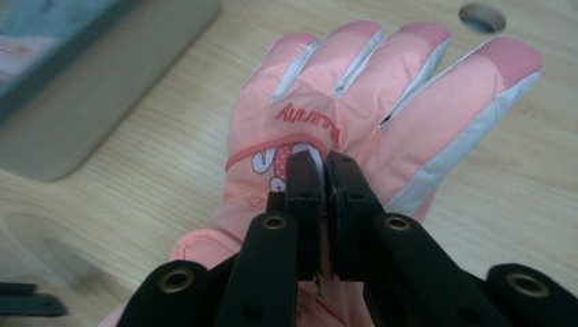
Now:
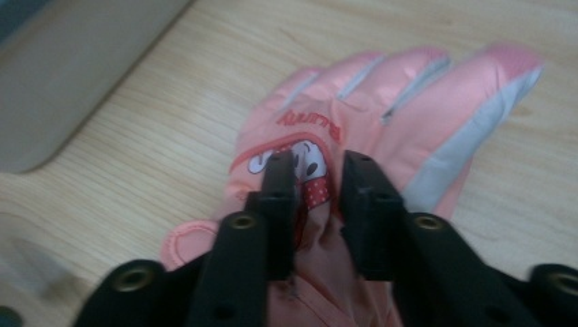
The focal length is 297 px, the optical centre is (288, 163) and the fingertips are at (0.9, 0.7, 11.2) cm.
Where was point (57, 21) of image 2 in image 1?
[97, 54]
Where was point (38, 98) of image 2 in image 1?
[74, 118]
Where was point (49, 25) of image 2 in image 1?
[91, 58]
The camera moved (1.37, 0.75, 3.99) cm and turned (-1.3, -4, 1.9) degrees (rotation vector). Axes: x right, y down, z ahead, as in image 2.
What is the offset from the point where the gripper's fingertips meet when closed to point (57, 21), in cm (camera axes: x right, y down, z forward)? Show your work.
Same point in image 1: (97, 54)
Lens distortion: small
With the camera's turn undone = (97, 54) rotated by (1.3, 4, -1.9) degrees = (120, 57)
Disparity in x = 120 - 57 = 63 px
Pixels from centre = 120 - 288 = -168 px
Depth = (focal length × move right - pixels from centre × move ahead) / disparity = (297 × 1.37 - (-168) × 3.99) / 63 = (406.89 - (-670.32)) / 63 = 1077.21 / 63 = 17.1 cm
Right of the camera ≈ -13.4 cm
Down from the camera ≈ -8.3 cm
From the fingertips = (right, down, depth) - fingertips = (-13.4, -8.3, 17.1) - (0.9, 0.7, 11.2) = (-14.3, -9.0, 5.9) cm
Would closing now pinch that exact spot? no
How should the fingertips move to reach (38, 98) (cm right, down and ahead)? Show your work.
Same point in image 1: (74, 118)
Lens distortion: small
With the camera's turn undone = (74, 118) rotated by (1.3, 4, -1.9) degrees = (102, 120)
Disparity in x = 102 - 38 = 64 px
Pixels from centre = 102 - 288 = -186 px
Depth = (focal length × move right - pixels from centre × move ahead) / disparity = (297 × 1.37 - (-186) × 3.99) / 64 = (406.89 - (-742.14)) / 64 = 1149.03 / 64 = 18.0 cm
Right of the camera ≈ -15.3 cm
Down from the camera ≈ -3.9 cm
From the fingertips = (right, down, depth) - fingertips = (-15.3, -3.9, 18.0) - (0.9, 0.7, 11.2) = (-16.2, -4.6, 6.8) cm
Would closing now pinch that exact spot? no
